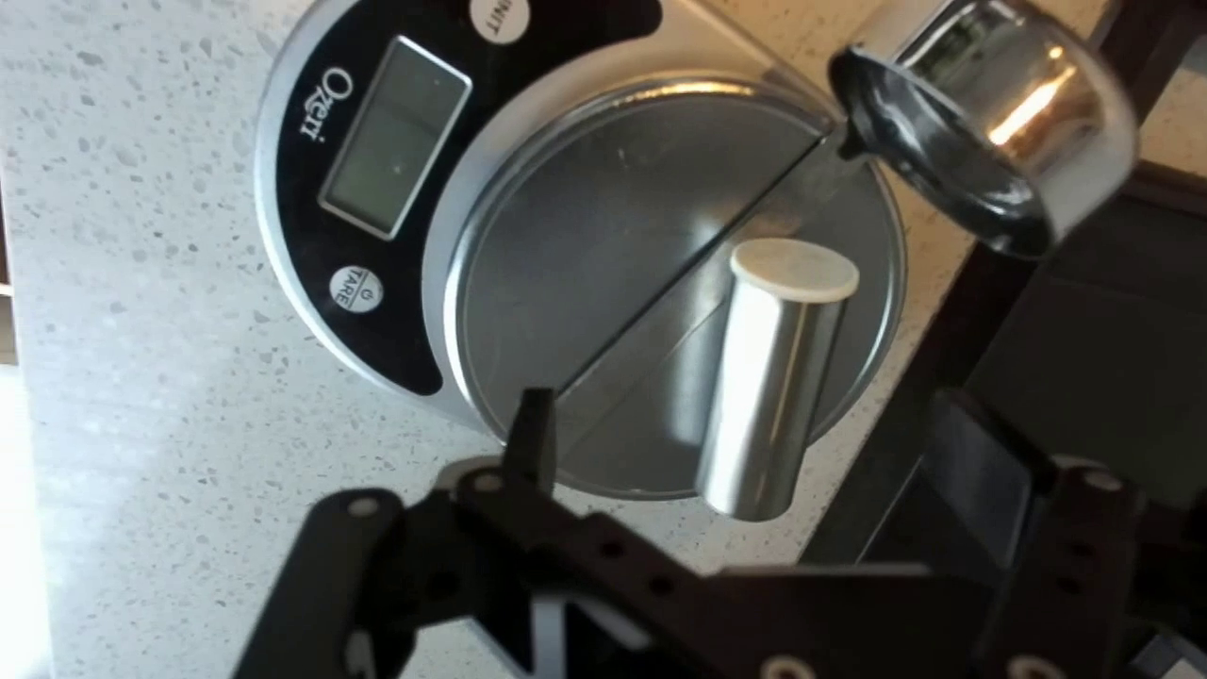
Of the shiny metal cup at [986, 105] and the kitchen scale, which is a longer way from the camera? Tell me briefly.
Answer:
The kitchen scale is deeper.
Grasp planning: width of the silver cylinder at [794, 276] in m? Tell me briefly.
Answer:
Best guess: 0.029 metres.
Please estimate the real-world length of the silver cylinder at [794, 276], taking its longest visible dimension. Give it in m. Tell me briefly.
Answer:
That's around 0.086 metres.
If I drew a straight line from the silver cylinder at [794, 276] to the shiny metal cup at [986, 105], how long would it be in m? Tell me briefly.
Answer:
approx 0.065 metres
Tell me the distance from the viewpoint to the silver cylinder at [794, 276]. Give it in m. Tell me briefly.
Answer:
The silver cylinder at [794, 276] sits about 0.183 metres away.
